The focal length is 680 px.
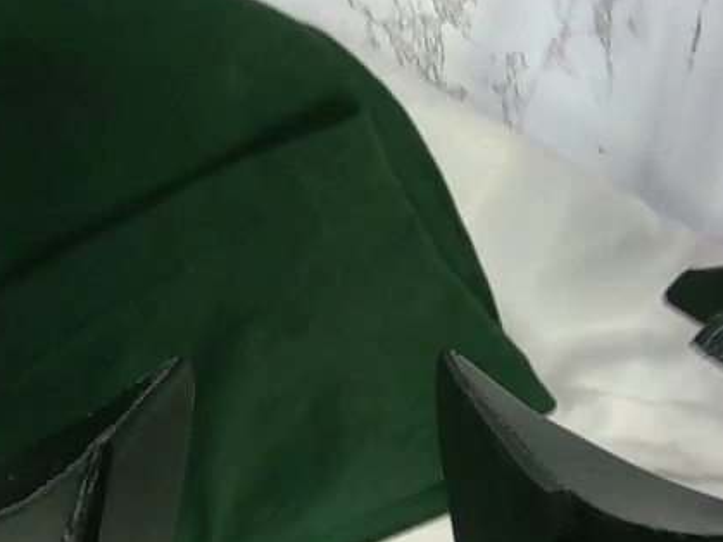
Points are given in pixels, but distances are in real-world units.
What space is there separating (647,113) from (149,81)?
264 mm

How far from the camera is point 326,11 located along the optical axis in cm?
24.5

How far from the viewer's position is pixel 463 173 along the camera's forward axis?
0.247 metres

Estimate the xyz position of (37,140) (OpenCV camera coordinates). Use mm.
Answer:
(-87, -35, 175)

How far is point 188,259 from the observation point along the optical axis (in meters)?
0.208

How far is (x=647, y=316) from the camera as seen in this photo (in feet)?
1.122

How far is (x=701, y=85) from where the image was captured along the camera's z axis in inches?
14.78

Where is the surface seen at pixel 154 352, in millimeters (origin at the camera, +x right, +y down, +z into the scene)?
(-64, 25, 204)

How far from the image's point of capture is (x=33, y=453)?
8.9 centimetres

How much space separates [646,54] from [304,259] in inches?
8.85

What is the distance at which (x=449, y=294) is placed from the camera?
0.827 ft

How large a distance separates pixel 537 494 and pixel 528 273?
0.215 metres

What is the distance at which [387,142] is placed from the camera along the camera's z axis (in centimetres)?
22.7

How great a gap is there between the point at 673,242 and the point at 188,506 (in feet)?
0.846

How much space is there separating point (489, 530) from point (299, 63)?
153 mm

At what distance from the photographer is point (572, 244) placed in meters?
0.294

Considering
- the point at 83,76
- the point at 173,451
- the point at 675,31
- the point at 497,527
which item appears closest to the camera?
the point at 497,527

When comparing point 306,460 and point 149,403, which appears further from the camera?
point 306,460

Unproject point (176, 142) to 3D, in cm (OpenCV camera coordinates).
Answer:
(-5.5, -3.8, 19.9)

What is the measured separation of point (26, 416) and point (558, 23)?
0.269 m

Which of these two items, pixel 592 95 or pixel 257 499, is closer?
pixel 257 499

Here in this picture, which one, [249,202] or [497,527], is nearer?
[497,527]

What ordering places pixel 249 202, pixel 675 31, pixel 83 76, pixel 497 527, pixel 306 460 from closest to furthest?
pixel 497 527, pixel 83 76, pixel 249 202, pixel 306 460, pixel 675 31
